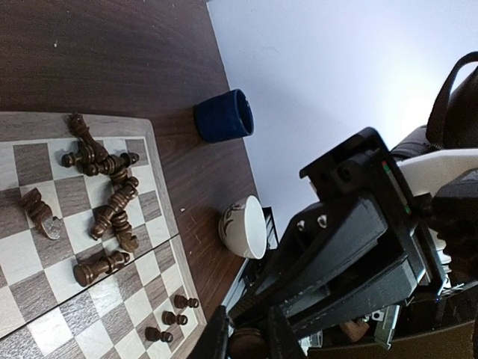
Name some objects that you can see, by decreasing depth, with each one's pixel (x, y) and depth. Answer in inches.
- dark blue cup: [228, 116]; 16.4 in
- wooden chessboard: [129, 313]; 7.7 in

